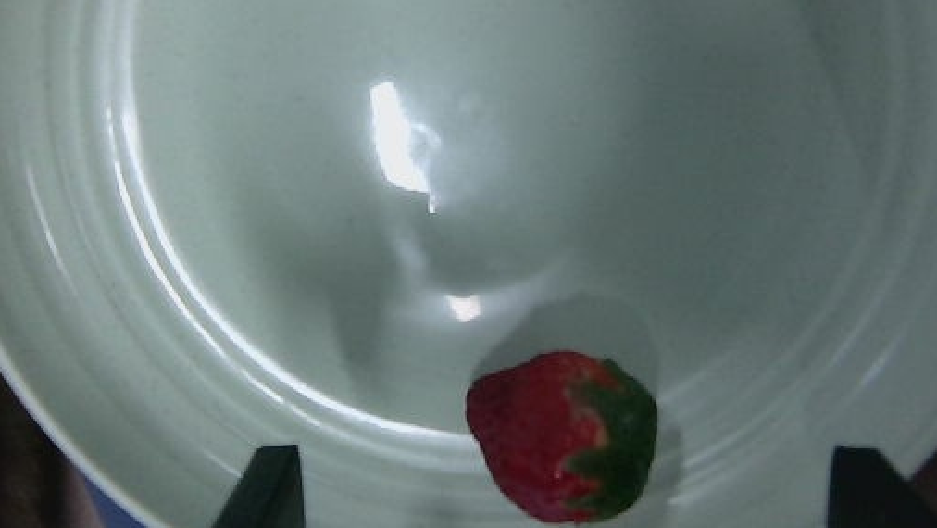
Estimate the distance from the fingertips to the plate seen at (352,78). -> Around 0.088 m.
